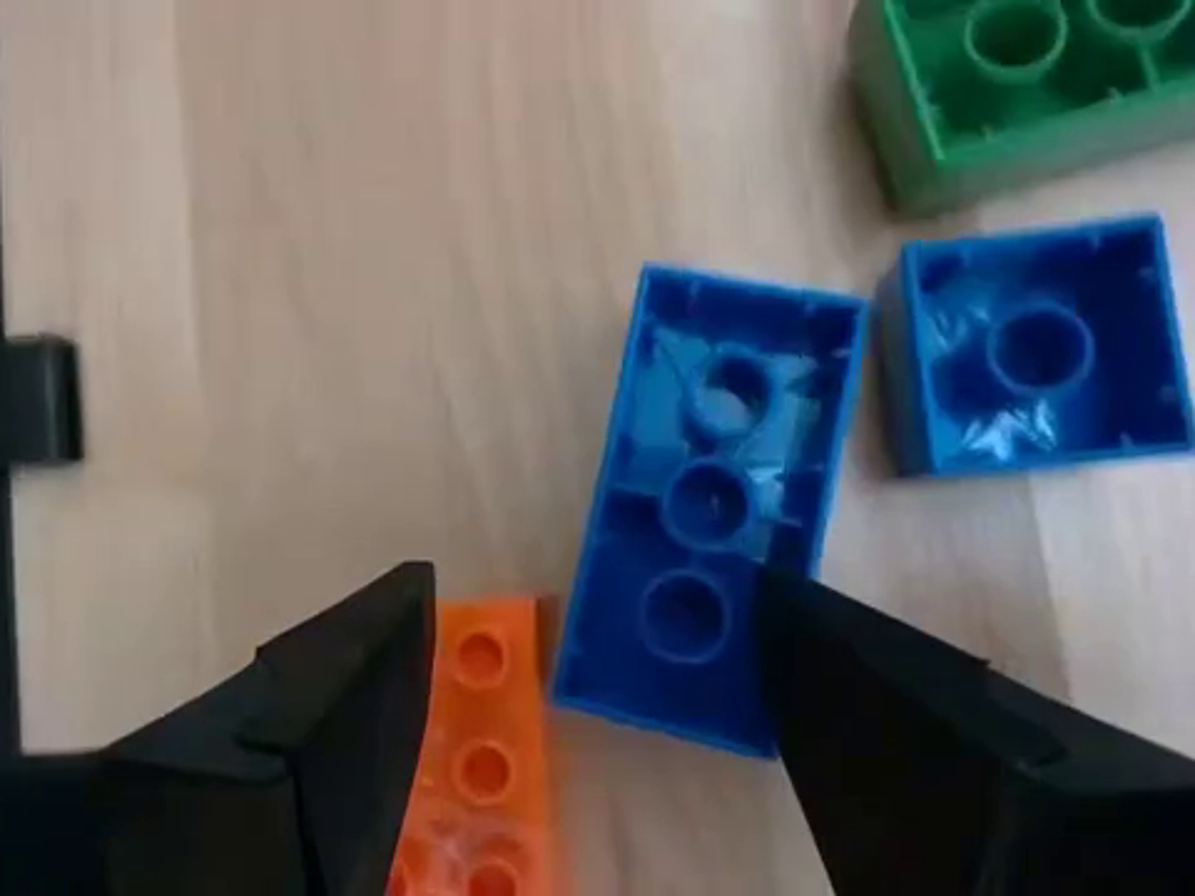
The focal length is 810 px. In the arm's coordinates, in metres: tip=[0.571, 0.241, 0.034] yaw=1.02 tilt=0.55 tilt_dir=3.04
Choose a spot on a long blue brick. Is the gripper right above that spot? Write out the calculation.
Long blue brick: at (710, 533)
Where the gripper would land: (612, 586)
Gap right in the picture ≈ 0.014 m
Gap up in the picture ≈ 0.008 m
Picture right, in the arm's axes = (cos(yaw), sin(yaw)) = (cos(1.02), sin(1.02)) = (0.523, 0.852)
Picture up, in the arm's axes = (-sin(yaw), cos(yaw)) = (-0.852, 0.523)
Move = gap right * picture right + gap up * picture up = 0.014 * (0.523, 0.852) + 0.008 * (-0.852, 0.523) = (0.001, 0.016) m
Goal = tip + move = (0.571, 0.241) + (0.001, 0.016) = (0.572, 0.257) m
Distance to move = sqrt(0.001^2 + 0.016^2) = 0.016 m
Lined up (within 0.02 m)? 0.016 < 0.02, so yes
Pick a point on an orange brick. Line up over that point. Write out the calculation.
Orange brick: at (479, 732)
Where the gripper would land: (612, 586)
Gap right in the picture ≈ -0.020 m
Gap up in the picture ≈ -0.021 m
Picture right, in the arm's axes = (cos(yaw), sin(yaw)) = (cos(1.02), sin(1.02)) = (0.523, 0.852)
Picture up, in the arm's axes = (-sin(yaw), cos(yaw)) = (-0.852, 0.523)
Move = gap right * picture right + gap up * picture up = -0.020 * (0.523, 0.852) + (-0.021) * (-0.852, 0.523) = (0.007, -0.028) m
Goal = tip + move = (0.571, 0.241) + (0.007, -0.028) = (0.578, 0.213) m
Distance to move = sqrt(0.007^2 + (-0.028)^2) = 0.029 m
Lined up to begin with (within 0.02 m)? 0.029 >= 0.02, so no
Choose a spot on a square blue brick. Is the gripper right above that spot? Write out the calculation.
Square blue brick: at (1034, 352)
Where the gripper would land: (612, 586)
Gap right in the picture ≈ 0.059 m
Gap up in the picture ≈ 0.033 m
Picture right, in the arm's axes = (cos(yaw), sin(yaw)) = (cos(1.02), sin(1.02)) = (0.523, 0.852)
Picture up, in the arm's axes = (-sin(yaw), cos(yaw)) = (-0.852, 0.523)
Move = gap right * picture right + gap up * picture up = 0.059 * (0.523, 0.852) + 0.033 * (-0.852, 0.523) = (0.003, 0.068) m
Goal = tip + move = (0.571, 0.241) + (0.003, 0.068) = (0.574, 0.309) m
Distance to move = sqrt(0.003^2 + 0.068^2) = 0.068 m
Lined up (within 0.02 m)? 0.068 >= 0.02, so no
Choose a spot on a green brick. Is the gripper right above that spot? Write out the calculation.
Green brick: at (1046, 88)
Where the gripper would land: (612, 586)
Gap right in the picture ≈ 0.063 m
Gap up in the picture ≈ 0.071 m
Picture right, in the arm's axes = (cos(yaw), sin(yaw)) = (cos(1.02), sin(1.02)) = (0.523, 0.852)
Picture up, in the arm's axes = (-sin(yaw), cos(yaw)) = (-0.852, 0.523)
Move = gap right * picture right + gap up * picture up = 0.063 * (0.523, 0.852) + 0.071 * (-0.852, 0.523) = (-0.028, 0.091) m
Goal = tip + move = (0.571, 0.241) + (-0.028, 0.091) = (0.543, 0.332) m
Distance to move = sqrt((-0.028)^2 + 0.091^2) = 0.095 m
Lined up (within 0.02 m)? 0.095 >= 0.02, so no
